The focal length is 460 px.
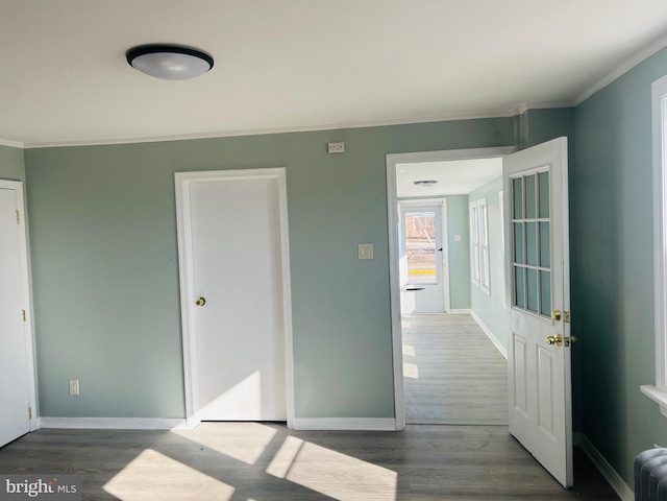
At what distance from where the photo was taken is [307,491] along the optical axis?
265 centimetres

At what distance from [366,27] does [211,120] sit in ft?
5.42

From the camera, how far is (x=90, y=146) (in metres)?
3.58

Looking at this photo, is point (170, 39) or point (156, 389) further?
point (156, 389)

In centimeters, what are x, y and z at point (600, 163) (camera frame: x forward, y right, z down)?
(266, 154, -50)

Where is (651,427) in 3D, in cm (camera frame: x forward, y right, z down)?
(219, 152, 84)

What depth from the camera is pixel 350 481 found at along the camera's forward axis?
2.74 meters

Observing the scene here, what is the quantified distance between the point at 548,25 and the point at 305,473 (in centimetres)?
269

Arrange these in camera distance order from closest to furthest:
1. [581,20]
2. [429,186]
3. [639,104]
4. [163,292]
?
[581,20], [639,104], [163,292], [429,186]

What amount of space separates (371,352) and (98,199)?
2.42 m

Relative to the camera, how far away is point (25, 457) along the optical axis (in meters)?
3.19

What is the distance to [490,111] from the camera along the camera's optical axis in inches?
124

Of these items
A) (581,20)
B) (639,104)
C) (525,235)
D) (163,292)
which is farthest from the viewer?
(163,292)

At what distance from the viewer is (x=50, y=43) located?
1.82 meters

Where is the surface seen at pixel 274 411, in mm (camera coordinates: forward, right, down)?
(3648, -466, 1275)

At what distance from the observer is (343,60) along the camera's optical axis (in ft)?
6.95

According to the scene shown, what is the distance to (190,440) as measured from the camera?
3.38 meters

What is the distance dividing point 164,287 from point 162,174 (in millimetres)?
868

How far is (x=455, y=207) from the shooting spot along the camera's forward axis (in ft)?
28.2

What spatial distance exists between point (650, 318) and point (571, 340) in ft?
1.45

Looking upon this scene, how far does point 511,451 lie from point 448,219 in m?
6.00

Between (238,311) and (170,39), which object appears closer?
(170,39)
